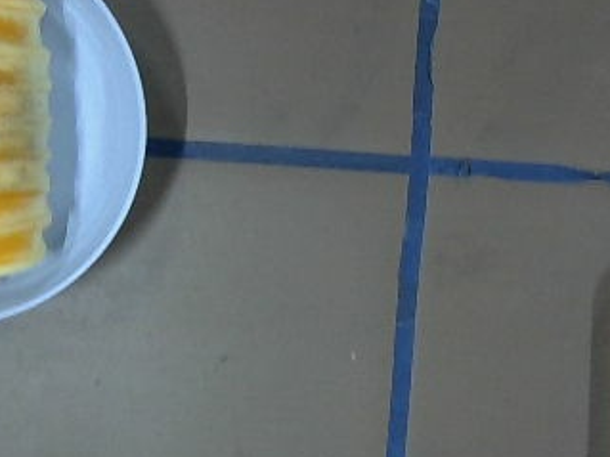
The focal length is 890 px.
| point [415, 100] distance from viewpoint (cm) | 44.7 |
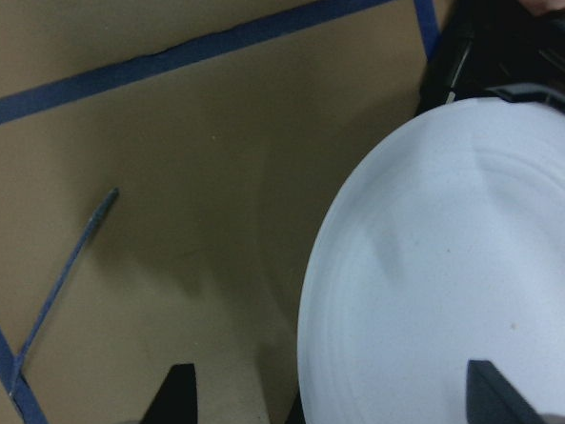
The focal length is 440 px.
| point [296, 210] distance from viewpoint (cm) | 21.3 |
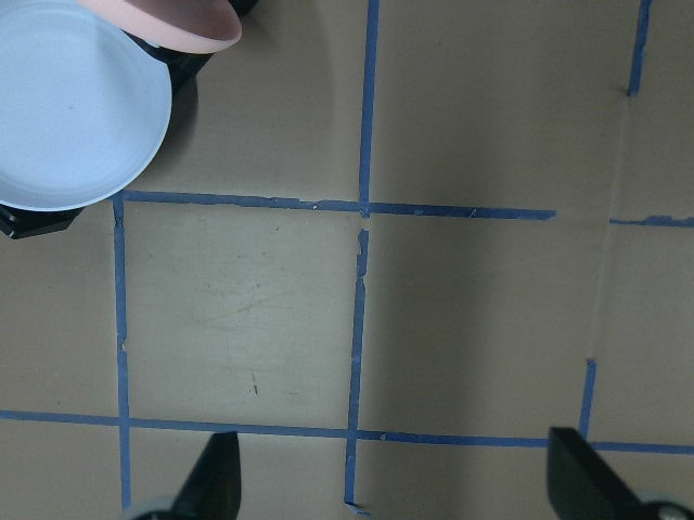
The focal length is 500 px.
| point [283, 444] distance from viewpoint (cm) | 53.0 |
